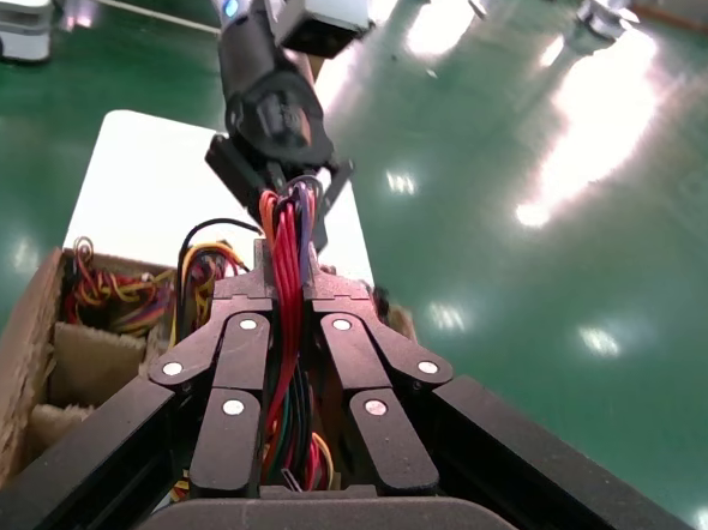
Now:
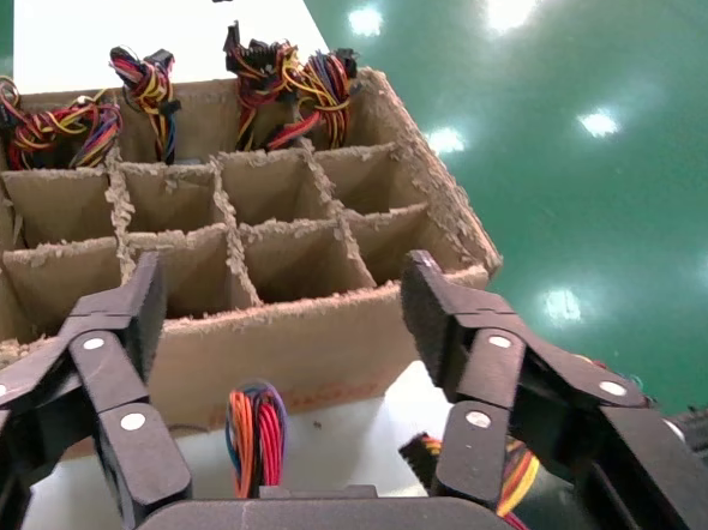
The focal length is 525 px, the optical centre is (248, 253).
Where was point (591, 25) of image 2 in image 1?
[606, 260]
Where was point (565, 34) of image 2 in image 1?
[582, 262]
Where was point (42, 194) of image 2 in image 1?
[82, 349]
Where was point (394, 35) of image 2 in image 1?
[425, 220]
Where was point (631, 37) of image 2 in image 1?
[642, 282]
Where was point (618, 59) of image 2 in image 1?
[627, 299]
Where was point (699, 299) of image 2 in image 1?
out of view
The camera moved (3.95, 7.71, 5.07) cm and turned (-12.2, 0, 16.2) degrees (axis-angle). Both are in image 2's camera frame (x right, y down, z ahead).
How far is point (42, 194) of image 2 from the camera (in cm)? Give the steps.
In image 1: (82, 349)
Lens distortion: small
Corrected for the turn = (82, 349) rotated by (12.2, 0, -16.2) degrees = (103, 279)
Shift in y = 279 - 194 = 85 px
Pixels from centre = 279 - 253 = 26 px
Depth = (focal length · move down - pixels from centre · move ahead) / shift = (525 · 7.71 - 26 · 5.07) / 85 = (4047.75 - 131.82) / 85 = 3915.93 / 85 = 46.1 cm
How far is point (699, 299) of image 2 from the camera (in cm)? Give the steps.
In image 1: out of view, so can't triangulate
Depth by eye ≈ 164.4 cm
